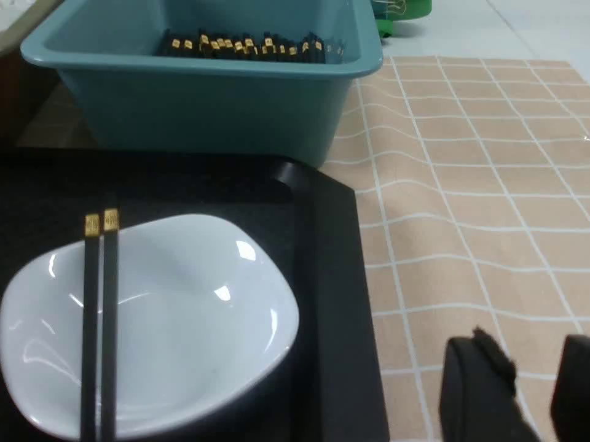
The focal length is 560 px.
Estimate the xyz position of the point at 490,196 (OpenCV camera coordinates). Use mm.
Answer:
(142, -18, 401)

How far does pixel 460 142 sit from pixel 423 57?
17.7cm

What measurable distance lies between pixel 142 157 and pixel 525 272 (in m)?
0.273

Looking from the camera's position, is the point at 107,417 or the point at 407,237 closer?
the point at 107,417

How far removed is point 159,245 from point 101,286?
0.121ft

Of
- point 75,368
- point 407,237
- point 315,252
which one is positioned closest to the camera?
point 75,368

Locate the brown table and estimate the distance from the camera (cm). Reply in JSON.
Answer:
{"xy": [525, 183], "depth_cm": 41.3}

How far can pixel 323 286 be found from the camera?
0.286m

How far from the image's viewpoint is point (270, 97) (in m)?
0.365

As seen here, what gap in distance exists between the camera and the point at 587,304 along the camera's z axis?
1.046 ft

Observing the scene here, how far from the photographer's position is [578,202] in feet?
1.299

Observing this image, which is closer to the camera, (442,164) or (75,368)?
(75,368)

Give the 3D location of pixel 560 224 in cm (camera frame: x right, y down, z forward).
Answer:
(18.1, 0.2, 37.5)

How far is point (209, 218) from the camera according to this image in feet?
1.029

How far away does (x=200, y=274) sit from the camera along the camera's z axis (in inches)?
12.05

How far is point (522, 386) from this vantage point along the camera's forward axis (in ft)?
0.898

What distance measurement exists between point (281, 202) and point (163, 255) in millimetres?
106

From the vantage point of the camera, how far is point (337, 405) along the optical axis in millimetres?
233
